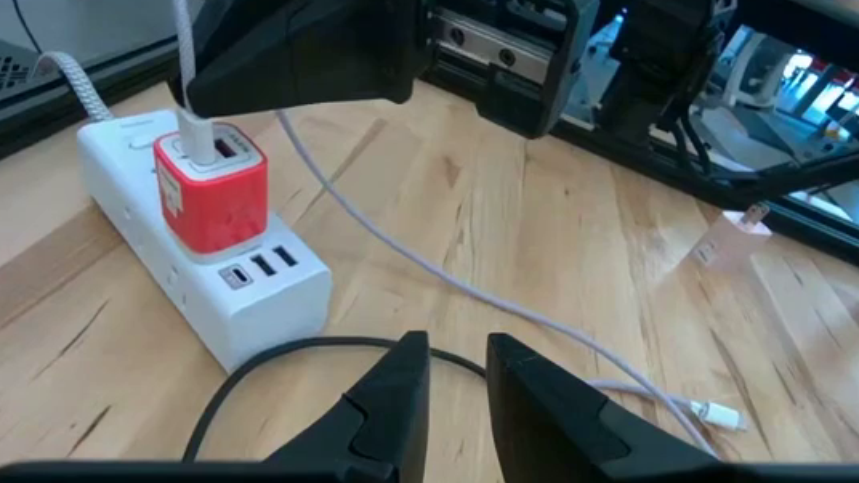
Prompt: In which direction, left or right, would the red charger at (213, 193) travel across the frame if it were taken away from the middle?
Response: left

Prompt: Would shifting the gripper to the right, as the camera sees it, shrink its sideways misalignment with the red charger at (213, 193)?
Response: no

